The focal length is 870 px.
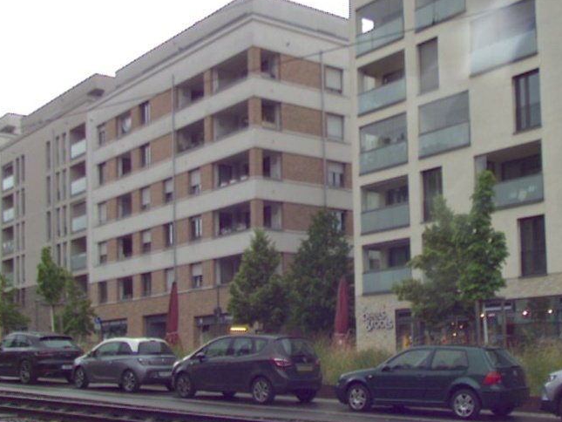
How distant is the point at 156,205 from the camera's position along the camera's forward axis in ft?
191

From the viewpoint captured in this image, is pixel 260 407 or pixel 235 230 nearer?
pixel 260 407

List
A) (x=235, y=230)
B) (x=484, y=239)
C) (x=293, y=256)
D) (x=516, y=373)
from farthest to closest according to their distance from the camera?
(x=235, y=230)
(x=293, y=256)
(x=484, y=239)
(x=516, y=373)

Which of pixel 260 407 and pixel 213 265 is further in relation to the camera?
pixel 213 265

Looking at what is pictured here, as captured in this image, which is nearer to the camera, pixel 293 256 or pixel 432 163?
pixel 432 163

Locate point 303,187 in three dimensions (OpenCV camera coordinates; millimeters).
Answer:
(1363, -1354, 51911)

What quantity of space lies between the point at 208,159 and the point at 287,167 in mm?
5345

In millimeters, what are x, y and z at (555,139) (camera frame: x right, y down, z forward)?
(10628, -2638, 34230)

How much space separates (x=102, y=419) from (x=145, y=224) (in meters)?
43.6

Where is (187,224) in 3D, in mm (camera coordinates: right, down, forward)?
(-5882, 870, 54939)

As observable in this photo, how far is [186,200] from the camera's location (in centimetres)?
5523

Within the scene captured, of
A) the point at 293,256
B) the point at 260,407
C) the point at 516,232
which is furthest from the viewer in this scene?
the point at 293,256

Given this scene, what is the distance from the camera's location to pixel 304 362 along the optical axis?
19.8m

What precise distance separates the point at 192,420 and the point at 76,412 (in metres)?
3.28

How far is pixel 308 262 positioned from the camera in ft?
155

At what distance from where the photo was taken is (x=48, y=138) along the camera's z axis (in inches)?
2884

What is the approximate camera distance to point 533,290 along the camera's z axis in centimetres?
3421

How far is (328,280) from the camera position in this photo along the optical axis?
45.7m

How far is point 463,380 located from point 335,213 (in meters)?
36.7

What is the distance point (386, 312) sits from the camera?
133 ft

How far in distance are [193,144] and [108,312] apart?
13.7m

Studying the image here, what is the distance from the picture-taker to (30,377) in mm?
26145

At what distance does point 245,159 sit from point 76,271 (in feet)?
73.1
